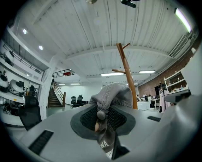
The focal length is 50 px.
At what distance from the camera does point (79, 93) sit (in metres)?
4.161

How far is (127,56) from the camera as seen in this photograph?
1.764 metres

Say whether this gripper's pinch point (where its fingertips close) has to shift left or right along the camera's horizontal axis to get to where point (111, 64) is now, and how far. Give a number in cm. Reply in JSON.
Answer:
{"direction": "right", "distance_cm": 48.7}

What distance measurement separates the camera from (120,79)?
13.674 ft

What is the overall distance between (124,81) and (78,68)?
4172mm

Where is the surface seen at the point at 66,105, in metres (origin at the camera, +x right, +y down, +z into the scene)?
(-3.304, 2.286, 3.530)

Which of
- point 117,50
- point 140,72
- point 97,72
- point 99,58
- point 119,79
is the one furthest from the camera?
point 119,79

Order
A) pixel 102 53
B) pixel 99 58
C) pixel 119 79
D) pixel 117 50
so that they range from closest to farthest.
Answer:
pixel 117 50 → pixel 102 53 → pixel 99 58 → pixel 119 79

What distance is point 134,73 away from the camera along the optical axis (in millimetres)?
2920

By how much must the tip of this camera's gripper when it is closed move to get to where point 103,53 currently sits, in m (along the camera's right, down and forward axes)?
(0.045, -1.095, 1.582)

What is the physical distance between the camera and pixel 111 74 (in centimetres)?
241.9

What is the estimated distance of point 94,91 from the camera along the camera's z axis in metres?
4.094

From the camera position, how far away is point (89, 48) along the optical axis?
4.857ft

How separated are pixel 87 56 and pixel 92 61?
1.116 feet

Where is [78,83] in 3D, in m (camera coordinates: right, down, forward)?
(-2.231, 0.320, 4.230)

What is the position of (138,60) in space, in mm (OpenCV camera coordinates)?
(1743, -982, 1826)

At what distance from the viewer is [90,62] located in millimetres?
2179

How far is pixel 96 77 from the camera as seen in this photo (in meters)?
3.350

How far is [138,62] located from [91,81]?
3773 millimetres

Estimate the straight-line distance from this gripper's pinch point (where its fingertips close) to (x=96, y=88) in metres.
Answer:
4.130

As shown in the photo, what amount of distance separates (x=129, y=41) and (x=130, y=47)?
227 mm

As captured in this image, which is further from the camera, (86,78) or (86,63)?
(86,78)

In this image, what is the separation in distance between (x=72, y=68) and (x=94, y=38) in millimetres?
1763

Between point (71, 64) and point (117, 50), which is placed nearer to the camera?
point (117, 50)

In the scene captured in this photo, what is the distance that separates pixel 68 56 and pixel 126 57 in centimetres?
250.8

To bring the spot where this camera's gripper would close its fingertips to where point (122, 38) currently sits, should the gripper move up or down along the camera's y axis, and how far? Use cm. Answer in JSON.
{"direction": "up", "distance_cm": 132.5}

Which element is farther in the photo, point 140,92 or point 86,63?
point 140,92
